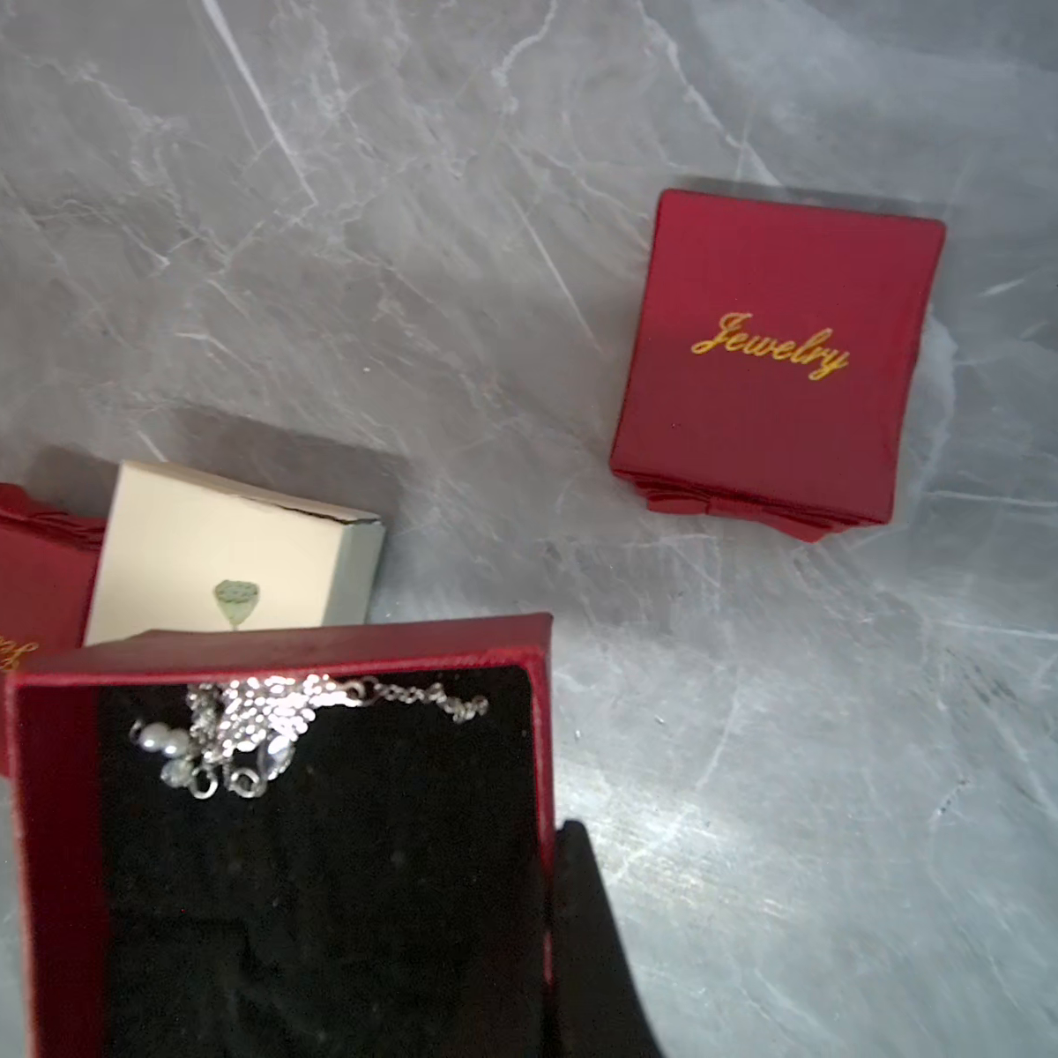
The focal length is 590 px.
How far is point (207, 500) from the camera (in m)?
0.198
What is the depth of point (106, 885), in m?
0.098
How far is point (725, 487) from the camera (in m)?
0.184
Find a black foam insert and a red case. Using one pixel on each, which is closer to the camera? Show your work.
Black foam insert: pixel (300, 909), depth ~ 9.8 cm
Red case: pixel (758, 435), depth ~ 18.3 cm
Compare the depths: 9.8 < 18.3
Closer: black foam insert
